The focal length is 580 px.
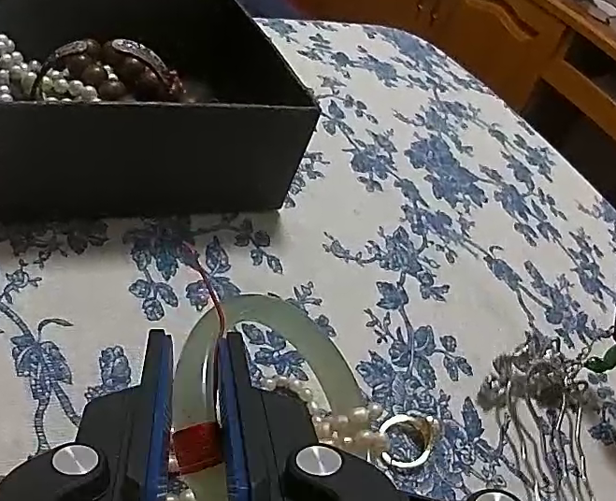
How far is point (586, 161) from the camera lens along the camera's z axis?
1.343 meters

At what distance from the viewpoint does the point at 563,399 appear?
0.246 m

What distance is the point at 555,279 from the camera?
0.311 metres

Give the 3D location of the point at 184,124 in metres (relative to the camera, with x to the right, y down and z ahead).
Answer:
(-0.044, -0.046, 0.203)

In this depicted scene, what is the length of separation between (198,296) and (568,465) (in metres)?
0.175

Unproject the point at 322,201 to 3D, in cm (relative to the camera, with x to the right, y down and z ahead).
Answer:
(0.8, -2.4, 28.4)

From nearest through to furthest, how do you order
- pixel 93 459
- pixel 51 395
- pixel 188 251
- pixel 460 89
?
pixel 93 459
pixel 51 395
pixel 188 251
pixel 460 89

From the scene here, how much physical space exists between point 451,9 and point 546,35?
292 millimetres

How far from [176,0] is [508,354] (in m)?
0.249

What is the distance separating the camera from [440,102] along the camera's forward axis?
1.387ft

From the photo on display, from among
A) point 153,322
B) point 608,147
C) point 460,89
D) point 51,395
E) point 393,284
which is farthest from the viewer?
point 608,147

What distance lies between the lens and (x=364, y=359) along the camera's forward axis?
223 millimetres

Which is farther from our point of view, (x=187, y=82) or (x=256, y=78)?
(x=187, y=82)

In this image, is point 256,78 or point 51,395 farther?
point 256,78

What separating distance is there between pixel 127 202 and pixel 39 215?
36mm

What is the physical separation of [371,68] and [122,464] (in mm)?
391

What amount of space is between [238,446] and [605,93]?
1.368 m

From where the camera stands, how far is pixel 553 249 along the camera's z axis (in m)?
0.334

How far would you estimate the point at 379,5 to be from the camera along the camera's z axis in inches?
63.47

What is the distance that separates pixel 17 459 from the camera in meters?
0.145

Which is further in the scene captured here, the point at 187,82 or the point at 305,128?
the point at 187,82

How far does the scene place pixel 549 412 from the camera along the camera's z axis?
0.237m

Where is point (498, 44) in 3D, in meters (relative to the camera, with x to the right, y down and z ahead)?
(0.510, -0.512, 1.364)
